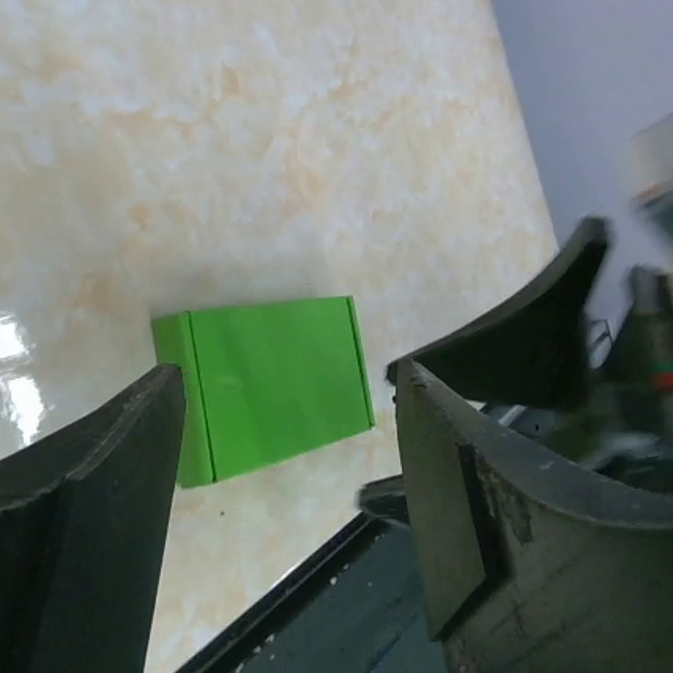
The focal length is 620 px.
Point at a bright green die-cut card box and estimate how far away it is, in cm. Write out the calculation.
Position in the image: (278, 391)
Endpoints: (252, 307), (278, 461)
Apparent size = sqrt((278 - 252)**2 + (461 - 307)**2) = 156 px
Real size ~ 7.8 cm
Distance from the camera = focal length * real size / apparent size = 620 * 7.8 / 156 = 31.0 cm
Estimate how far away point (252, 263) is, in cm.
35.5
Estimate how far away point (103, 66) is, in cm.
30.6
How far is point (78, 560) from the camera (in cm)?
7.7
